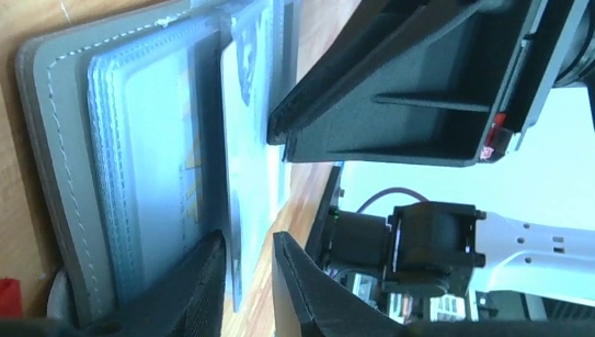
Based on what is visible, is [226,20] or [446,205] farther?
[446,205]

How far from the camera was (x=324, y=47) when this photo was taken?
1.180 ft

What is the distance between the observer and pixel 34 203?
0.077 metres

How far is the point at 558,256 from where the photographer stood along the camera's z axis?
424 millimetres

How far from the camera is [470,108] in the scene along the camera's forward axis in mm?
187

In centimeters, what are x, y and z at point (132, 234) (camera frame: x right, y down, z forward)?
(-3.4, 1.4, 9.5)

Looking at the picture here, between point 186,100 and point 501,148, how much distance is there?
0.455 ft

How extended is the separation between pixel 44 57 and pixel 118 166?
2.5 centimetres

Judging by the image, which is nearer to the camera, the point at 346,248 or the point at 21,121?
the point at 21,121

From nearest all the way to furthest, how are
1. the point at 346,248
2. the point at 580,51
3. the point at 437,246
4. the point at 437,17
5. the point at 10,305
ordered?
the point at 10,305 → the point at 437,17 → the point at 580,51 → the point at 437,246 → the point at 346,248

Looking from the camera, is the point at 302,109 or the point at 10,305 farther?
the point at 302,109

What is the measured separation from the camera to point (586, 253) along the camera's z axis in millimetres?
423

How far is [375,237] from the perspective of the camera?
47.3cm

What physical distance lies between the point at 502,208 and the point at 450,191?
8.1 centimetres

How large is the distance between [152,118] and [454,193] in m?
0.738

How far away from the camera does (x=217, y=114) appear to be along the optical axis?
0.134m

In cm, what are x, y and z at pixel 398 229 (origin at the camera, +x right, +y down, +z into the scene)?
(9.8, 6.1, 47.9)

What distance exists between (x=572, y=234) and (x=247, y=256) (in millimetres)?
372

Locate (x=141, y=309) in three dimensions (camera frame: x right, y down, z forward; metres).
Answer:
(-0.028, 0.026, 0.083)

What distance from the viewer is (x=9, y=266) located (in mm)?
72

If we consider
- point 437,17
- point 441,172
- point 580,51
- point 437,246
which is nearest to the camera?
point 437,17

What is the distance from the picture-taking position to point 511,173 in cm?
74.5
